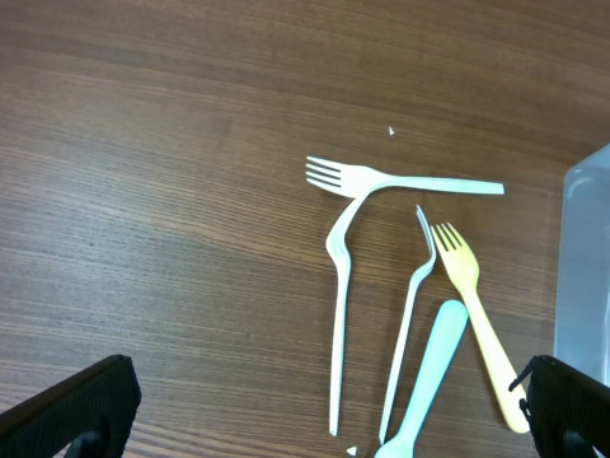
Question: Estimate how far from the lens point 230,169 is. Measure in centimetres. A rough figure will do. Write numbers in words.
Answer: Thirty-two centimetres.

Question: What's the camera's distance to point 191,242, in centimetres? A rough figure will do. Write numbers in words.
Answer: Thirty centimetres.

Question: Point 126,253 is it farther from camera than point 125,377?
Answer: Yes.

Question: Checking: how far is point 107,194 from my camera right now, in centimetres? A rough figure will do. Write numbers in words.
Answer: Thirty-one centimetres.

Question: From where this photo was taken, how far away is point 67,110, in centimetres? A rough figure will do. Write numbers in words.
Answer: Thirty-three centimetres.

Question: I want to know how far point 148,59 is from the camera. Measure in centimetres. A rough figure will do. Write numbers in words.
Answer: Thirty-four centimetres.

